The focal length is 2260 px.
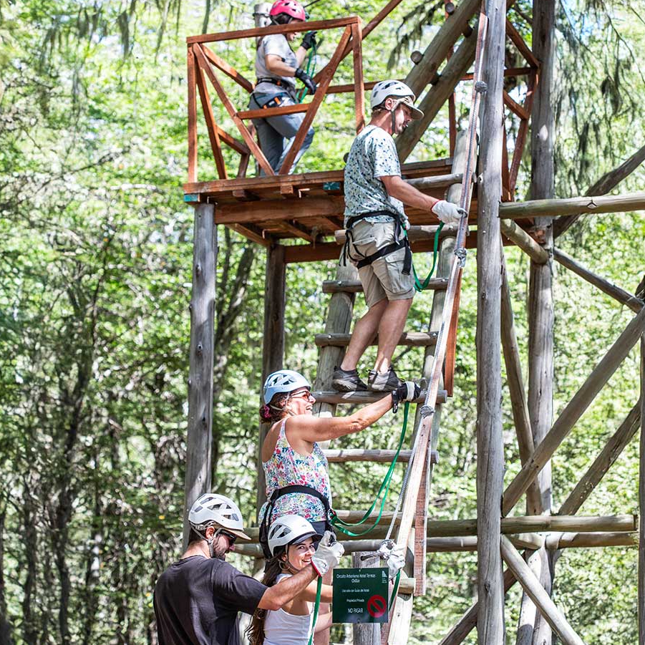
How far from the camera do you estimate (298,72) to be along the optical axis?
16.1m

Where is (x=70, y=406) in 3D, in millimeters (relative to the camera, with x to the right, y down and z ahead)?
(-3526, 1172, 31557)

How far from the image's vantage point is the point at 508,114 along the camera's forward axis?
2525 centimetres

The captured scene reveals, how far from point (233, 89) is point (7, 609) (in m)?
8.29

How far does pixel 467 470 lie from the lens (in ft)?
112

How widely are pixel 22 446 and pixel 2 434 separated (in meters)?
0.78

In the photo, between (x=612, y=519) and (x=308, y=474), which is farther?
(x=612, y=519)

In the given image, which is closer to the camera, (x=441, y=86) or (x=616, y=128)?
(x=441, y=86)

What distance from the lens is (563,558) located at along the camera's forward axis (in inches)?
1195

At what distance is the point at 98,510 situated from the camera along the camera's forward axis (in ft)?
103

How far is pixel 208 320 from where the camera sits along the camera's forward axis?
16.1 meters

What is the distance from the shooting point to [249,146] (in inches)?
611

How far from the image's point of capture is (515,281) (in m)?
32.8

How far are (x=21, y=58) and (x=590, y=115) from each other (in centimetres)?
909

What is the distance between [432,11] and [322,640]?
1455cm

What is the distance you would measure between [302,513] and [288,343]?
22.4 meters

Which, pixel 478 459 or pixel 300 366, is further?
pixel 300 366

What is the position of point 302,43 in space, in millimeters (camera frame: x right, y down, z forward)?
(-145, -2023, 16345)

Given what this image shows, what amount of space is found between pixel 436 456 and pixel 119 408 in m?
19.4

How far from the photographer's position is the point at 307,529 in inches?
341

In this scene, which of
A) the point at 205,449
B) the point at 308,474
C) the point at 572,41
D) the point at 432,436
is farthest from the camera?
the point at 572,41

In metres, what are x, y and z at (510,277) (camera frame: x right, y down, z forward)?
(2.80, -0.67, 33.63)

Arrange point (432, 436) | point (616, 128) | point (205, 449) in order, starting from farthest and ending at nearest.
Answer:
point (616, 128)
point (205, 449)
point (432, 436)
